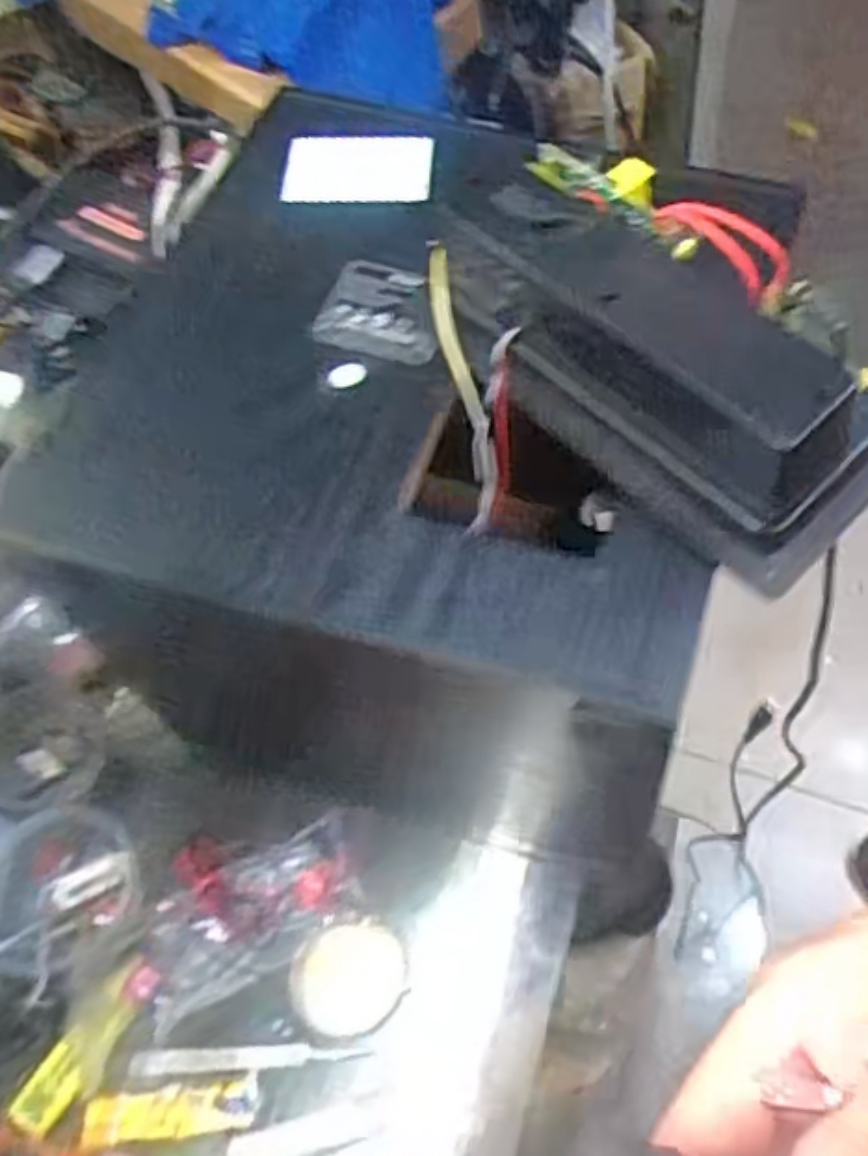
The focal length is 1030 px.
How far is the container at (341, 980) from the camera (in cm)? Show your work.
Edges: (348, 921), (348, 1043)
True size ~ 6.1 cm
Size in pixels = 1043 - 921 = 122 px
Distance = focal length * true size / size in pixels = 1030 * 6.1 / 122 = 51.5 cm
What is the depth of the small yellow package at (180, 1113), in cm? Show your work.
Edges: (78, 1127), (261, 1100)
True size ~ 8.6 cm
Size in pixels = sqrt((261 - 78)**2 + (1127 - 1100)**2) = 185 px
Distance = focal length * true size / size in pixels = 1030 * 8.6 / 185 = 47.9 cm
